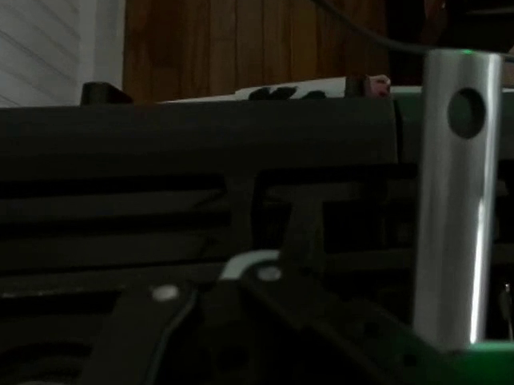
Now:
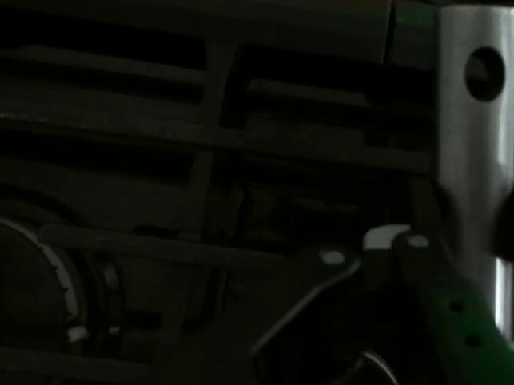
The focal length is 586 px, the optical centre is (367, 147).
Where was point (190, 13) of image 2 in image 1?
[203, 152]
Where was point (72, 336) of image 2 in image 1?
out of view
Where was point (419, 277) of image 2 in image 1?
on the gripper
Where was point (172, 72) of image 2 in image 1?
[191, 203]
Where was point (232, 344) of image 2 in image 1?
on the gripper
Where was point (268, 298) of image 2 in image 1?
on the gripper
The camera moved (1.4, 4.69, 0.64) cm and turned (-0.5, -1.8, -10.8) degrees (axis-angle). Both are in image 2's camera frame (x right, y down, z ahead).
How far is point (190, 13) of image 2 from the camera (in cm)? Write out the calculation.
In image 1: (203, 152)
Lens distortion: small
With the camera's turn undone = (203, 152) rotated by (0.5, 1.8, 10.8) degrees = (225, 118)
Shift in y = 118 - 13 = 105 px
Pixels from centre = 118 - 147 = -29 px
Depth = (focal length · move down - pixels from centre · move ahead) / shift = (586 · 4.69 - (-29) · 0.64) / 105 = (2748.34 - (-18.56)) / 105 = 2766.9 / 105 = 26.4 cm
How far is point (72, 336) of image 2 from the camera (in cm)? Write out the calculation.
In image 1: out of view, so can't triangulate
Depth ≈ 27.9 cm
